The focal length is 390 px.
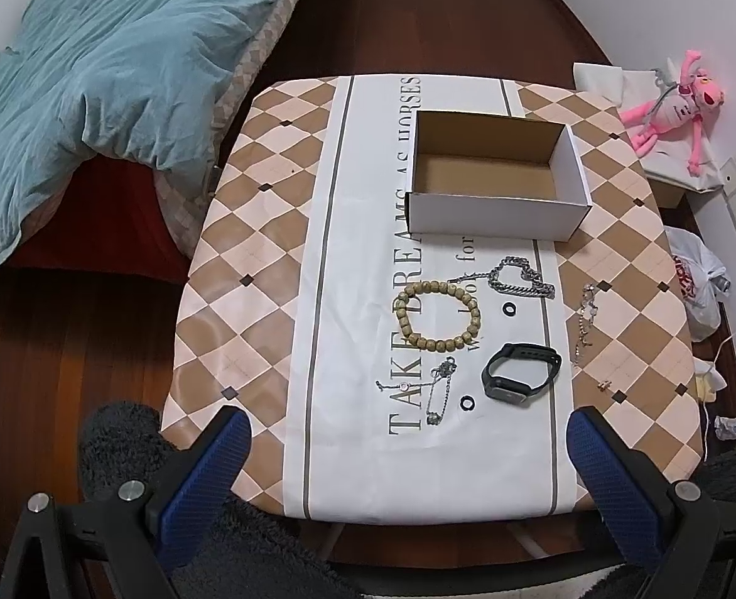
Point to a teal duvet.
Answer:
(102, 58)

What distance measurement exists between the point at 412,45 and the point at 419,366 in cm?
136.5

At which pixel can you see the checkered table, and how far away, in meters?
(253,259), 0.405 meters

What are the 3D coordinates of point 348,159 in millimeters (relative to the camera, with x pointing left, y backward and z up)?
(26, -449, 170)

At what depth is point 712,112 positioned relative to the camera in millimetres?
579

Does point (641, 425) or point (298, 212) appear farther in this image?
point (298, 212)

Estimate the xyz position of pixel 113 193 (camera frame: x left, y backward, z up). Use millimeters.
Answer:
(415, -509, 167)

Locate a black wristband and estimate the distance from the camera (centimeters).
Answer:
(520, 373), 33.4 centimeters

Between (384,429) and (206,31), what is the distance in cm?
59.6

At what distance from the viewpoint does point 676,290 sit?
34.0 cm

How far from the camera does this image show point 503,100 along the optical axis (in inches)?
18.58

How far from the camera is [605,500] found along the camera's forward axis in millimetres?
76

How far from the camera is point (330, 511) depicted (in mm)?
306

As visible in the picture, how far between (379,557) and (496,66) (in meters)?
1.507

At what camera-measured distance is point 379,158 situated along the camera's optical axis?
0.445 meters

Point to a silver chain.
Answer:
[520,280]

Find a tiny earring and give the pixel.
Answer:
(606, 385)

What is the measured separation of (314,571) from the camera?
270 millimetres

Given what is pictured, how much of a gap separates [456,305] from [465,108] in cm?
29.1

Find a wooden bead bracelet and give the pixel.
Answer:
[436, 314]

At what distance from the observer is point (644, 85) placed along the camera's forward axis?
768 millimetres

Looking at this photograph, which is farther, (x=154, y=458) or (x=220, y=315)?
(x=220, y=315)

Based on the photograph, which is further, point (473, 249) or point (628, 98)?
point (628, 98)
